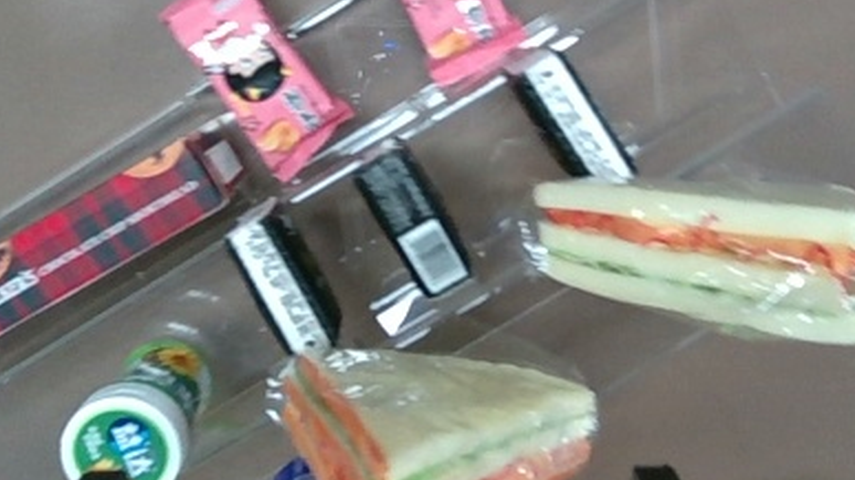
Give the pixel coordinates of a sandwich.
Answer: (712,255)
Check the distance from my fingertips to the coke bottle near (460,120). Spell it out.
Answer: No coke bottle visible.
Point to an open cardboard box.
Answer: Not in frame.
